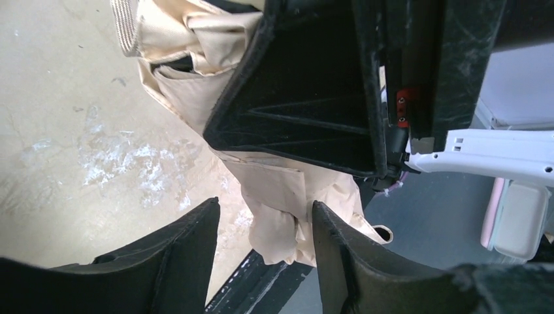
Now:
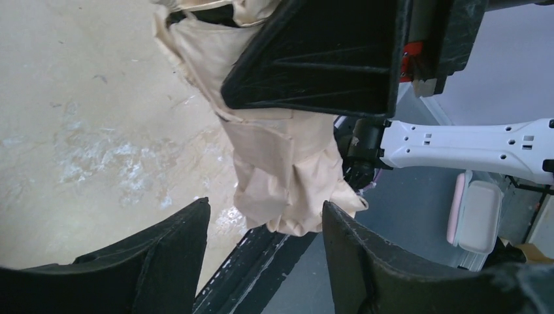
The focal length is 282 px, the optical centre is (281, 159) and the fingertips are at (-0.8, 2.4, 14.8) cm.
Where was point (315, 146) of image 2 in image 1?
[323, 181]
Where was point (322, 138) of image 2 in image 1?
[329, 173]
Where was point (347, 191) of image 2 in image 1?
[363, 227]
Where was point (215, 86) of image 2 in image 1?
[199, 129]
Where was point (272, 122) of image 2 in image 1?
[270, 160]
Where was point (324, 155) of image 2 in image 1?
[334, 190]
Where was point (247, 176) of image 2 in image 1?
[256, 210]
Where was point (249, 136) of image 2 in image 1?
[250, 174]
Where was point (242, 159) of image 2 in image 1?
[248, 194]
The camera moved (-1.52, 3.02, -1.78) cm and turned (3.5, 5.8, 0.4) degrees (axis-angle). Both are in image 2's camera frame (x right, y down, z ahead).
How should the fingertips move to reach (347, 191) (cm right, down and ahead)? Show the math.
In image 1: (363, 227)
Lens distortion: small
Without the rotation = (363, 227) rotated by (-3.5, -5.8, -0.4) degrees = (334, 243)
Shift in y = 243 - 191 = 52 px
Pixels from centre = 243 - 159 = 84 px
Depth = (focal length * move down - pixels from centre * move ahead) / shift = (282 * 3.02 - 84 * (-1.78)) / 52 = (851.64 - (-149.52)) / 52 = 1001.16 / 52 = 19.3 cm
Right of the camera = (x - centre x) * depth / focal length = (347 - 281) * 19.3 / 282 = 4.5 cm
Down from the camera = (y - centre y) * depth / focal length = (191 - 159) * 19.3 / 282 = 2.2 cm
From the fingertips = (right, down, depth) - fingertips = (4.5, 2.2, 19.3) - (-0.8, 2.4, 14.8) = (5.3, -0.2, 4.5) cm
Between the fingers? no
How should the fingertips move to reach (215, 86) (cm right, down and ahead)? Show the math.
In image 1: (199, 129)
Lens distortion: small
Without the rotation = (199, 129) rotated by (-3.5, -5.8, -0.4) degrees = (167, 146)
Shift in y = 146 - 86 = 60 px
Pixels from centre = 146 - 159 = -13 px
Depth = (focal length * move down - pixels from centre * move ahead) / shift = (282 * 3.02 - (-13) * (-1.78)) / 60 = (851.64 - 23.14) / 60 = 828.5 / 60 = 13.8 cm
Right of the camera = (x - centre x) * depth / focal length = (215 - 281) * 13.8 / 282 = -3.2 cm
Down from the camera = (y - centre y) * depth / focal length = (86 - 159) * 13.8 / 282 = -3.6 cm
From the fingertips = (right, down, depth) - fingertips = (-3.2, -3.6, 13.8) - (-0.8, 2.4, 14.8) = (-2.4, -6.0, -1.0) cm
Between the fingers? no
